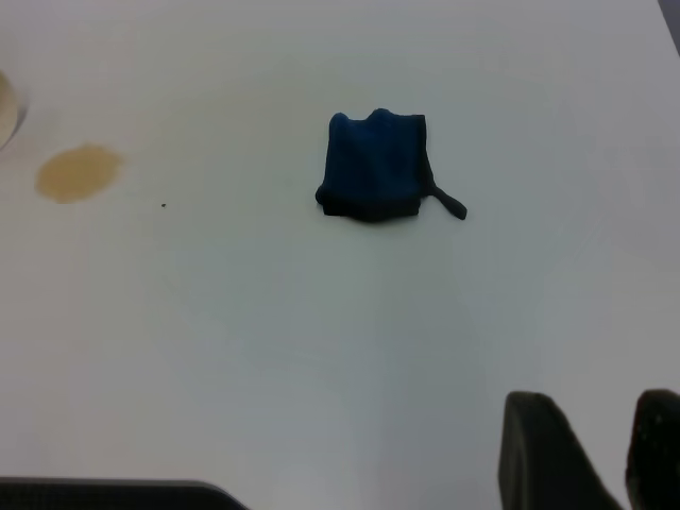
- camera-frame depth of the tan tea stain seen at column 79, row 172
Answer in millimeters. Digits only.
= 614
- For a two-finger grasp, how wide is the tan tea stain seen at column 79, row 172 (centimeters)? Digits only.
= 8.1
